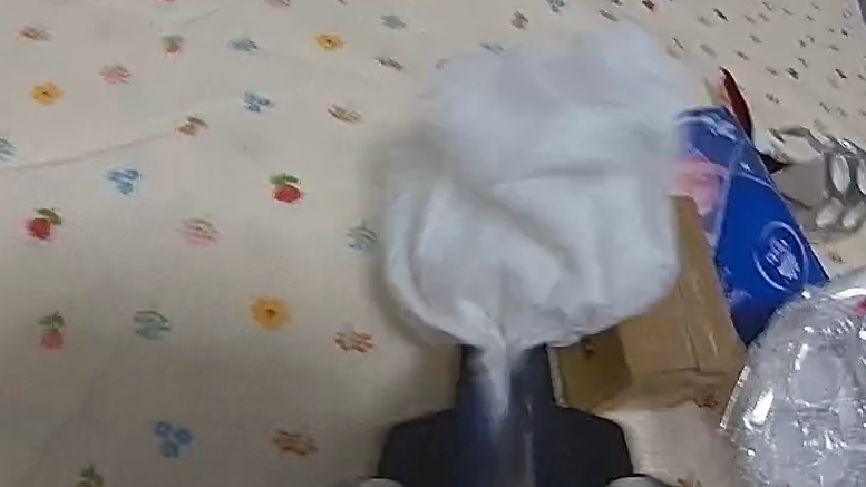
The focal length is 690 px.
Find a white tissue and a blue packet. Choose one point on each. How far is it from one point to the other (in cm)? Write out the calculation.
White tissue: pixel (531, 229), depth ≈ 11.9 cm
Blue packet: pixel (766, 259), depth ≈ 17.3 cm
Gap in the image plane ≈ 6.7 cm
Depth gap = 17.3 − 11.9 = 5.4 cm
Distance = √(gap in the image plane² + depth gap²) = √(6.7² + 5.4²) = 8.6 cm
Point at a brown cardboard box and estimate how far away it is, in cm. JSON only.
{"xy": [673, 354], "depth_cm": 13.1}
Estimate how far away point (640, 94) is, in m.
0.120
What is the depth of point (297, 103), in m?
0.170
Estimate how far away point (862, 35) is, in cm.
42.1
